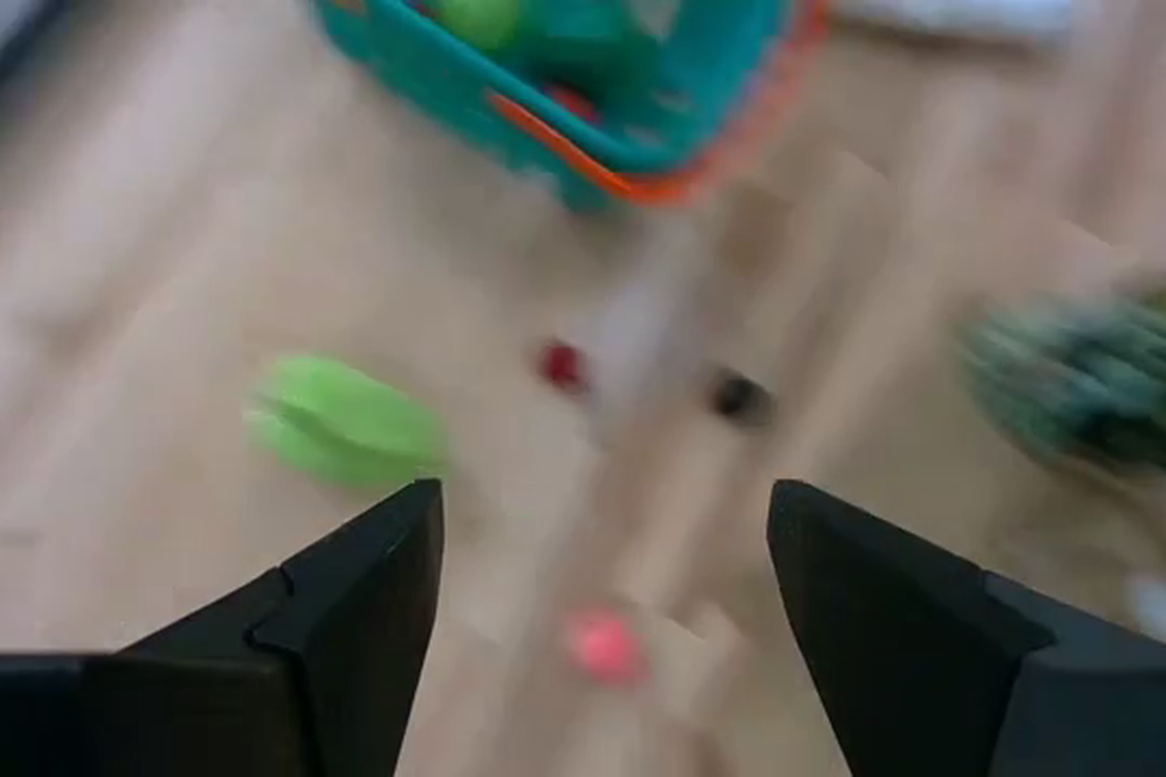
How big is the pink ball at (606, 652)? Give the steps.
Physical size ≈ 3.4 cm
Endpoints: (606, 611), (606, 680)
Size in the image = 680 - 611 = 69 px
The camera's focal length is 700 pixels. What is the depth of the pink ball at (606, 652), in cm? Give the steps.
Distance = focal length * physical size / size in the image = 700 * 3.4 / 69 = 34.5 cm
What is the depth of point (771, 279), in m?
0.378
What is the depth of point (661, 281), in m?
0.367
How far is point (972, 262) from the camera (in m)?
0.400
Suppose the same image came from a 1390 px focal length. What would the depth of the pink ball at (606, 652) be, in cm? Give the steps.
Distance = focal length * physical size / size in the image = 1390 * 3.4 / 69 = 68.5 cm
